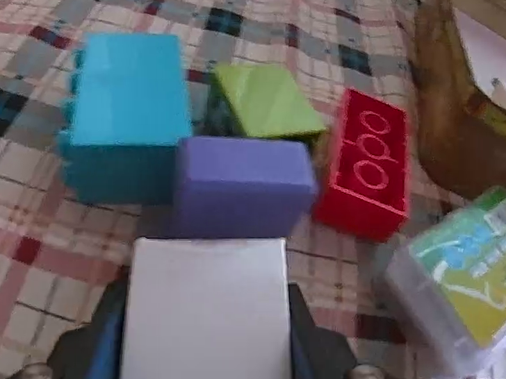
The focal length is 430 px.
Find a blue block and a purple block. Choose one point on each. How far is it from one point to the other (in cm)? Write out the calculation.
Blue block: pixel (127, 124), depth ≈ 13.2 cm
Purple block: pixel (245, 187), depth ≈ 11.5 cm
Offset in the image plane ≈ 4.0 cm
Depth offset = 13.2 - 11.5 = 1.7 cm
Total distance = √(offset in the image plane² + depth offset²) = √(4.0² + 1.7²) = 4.3 cm
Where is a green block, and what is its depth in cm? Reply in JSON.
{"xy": [266, 100], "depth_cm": 14.9}
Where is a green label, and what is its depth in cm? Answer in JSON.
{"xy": [471, 277], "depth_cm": 12.1}
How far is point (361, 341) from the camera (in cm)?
13.0
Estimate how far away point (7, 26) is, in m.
0.192
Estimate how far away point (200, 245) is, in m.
0.111
